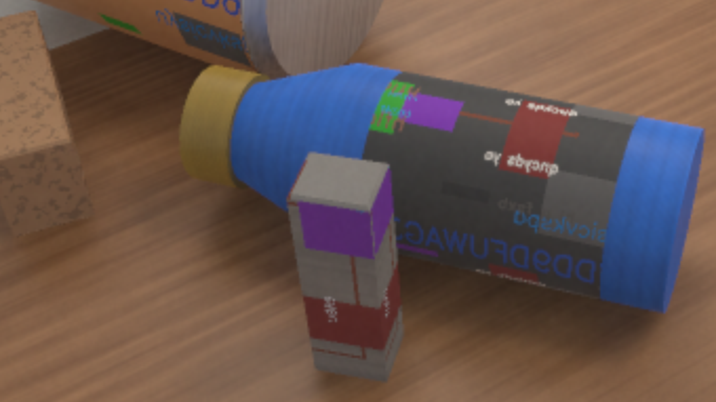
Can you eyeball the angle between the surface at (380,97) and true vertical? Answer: 84 deg
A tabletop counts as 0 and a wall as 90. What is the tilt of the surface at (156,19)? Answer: 79 deg
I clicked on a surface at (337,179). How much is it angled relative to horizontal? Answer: 0 deg
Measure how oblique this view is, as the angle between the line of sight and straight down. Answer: 46 deg
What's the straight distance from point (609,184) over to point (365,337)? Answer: 6.5 centimetres
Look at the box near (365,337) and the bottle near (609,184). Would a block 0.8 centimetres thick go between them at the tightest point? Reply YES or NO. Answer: YES
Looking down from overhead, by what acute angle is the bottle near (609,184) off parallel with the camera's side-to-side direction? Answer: 21 deg
